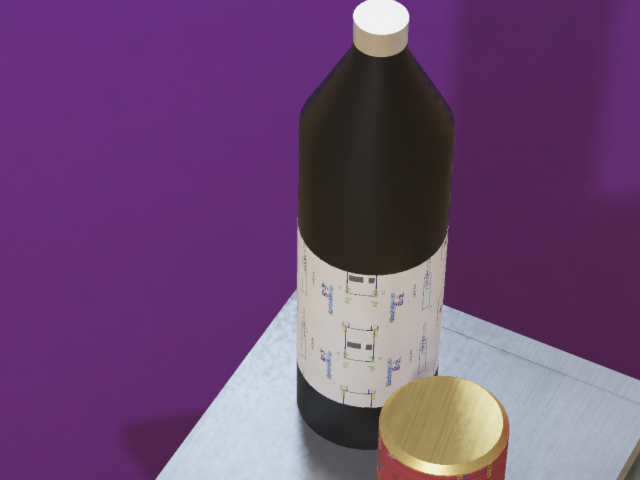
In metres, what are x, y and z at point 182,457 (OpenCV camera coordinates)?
(-0.084, 0.133, 1.520)

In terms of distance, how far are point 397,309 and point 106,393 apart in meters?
0.81

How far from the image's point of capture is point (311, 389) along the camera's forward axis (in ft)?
4.96

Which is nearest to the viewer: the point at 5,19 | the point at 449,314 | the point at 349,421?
the point at 349,421

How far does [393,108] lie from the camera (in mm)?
1350

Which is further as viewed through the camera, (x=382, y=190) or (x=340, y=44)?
(x=340, y=44)

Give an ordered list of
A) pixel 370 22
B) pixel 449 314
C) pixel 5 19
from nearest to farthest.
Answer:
pixel 370 22
pixel 449 314
pixel 5 19

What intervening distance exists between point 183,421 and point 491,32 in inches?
19.42

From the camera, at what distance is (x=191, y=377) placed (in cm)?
222.0

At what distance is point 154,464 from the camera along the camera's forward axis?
7.524 ft

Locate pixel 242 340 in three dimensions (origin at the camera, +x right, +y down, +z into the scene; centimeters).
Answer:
(-6.9, 8.9, 220.2)

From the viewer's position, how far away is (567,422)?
5.065ft

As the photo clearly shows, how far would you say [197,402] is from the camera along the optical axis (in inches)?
88.43

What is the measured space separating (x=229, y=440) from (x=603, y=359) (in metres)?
0.87

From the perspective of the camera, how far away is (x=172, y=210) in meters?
2.07

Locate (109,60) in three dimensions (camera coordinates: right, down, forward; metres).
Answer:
(-0.164, -0.140, 1.935)

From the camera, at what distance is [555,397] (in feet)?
5.11

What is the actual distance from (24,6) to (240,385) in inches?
17.70

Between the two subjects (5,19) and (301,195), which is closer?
(301,195)

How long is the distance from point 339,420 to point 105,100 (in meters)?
0.54

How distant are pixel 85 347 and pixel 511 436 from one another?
0.70 metres

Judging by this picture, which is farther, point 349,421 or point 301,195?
point 349,421

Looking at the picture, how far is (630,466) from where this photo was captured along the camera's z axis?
60.65 inches
